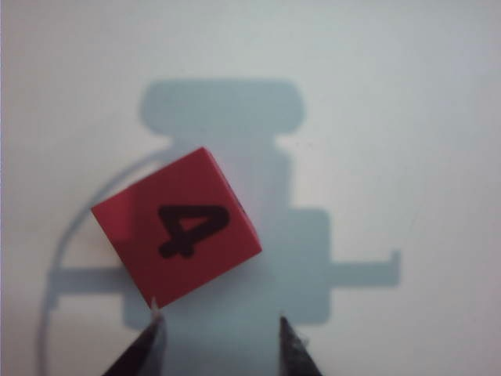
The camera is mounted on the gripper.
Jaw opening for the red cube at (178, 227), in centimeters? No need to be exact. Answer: 5
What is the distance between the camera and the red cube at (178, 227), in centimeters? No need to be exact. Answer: 14
